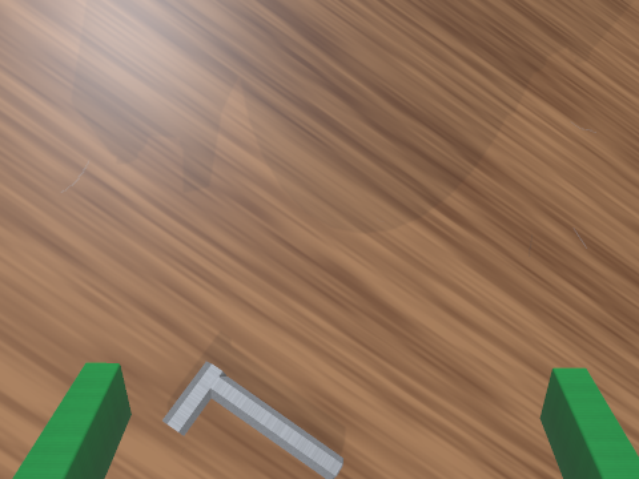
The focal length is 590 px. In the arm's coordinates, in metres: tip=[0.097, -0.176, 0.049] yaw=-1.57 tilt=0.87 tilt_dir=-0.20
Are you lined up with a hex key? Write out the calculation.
Hex key: at (253, 415)
Spot straight below the gripper: (291, 406)
Offset right in the image: about -0.011 m
Offset up in the image: about -0.002 m
Image right, in the arm's axes = (cos(yaw), sin(yaw)) = (cos(-1.57), sin(-1.57)) = (0.001, -1.000)
Image up, in the arm's axes = (-sin(yaw), cos(yaw)) = (1.000, 0.001)
Move = offset right * image right + offset up * image up = -0.011 * (0.001, -1.000) + (-0.002) * (1.000, 0.001) = (-0.002, 0.011) m
Target = tip + move = (0.097, -0.176) + (-0.002, 0.011) = (0.095, -0.165) m
Distance to move = sqrt((-0.002)^2 + 0.011^2) = 0.011 m
Lined up (within 0.02 m)? 0.011 < 0.02, so yes
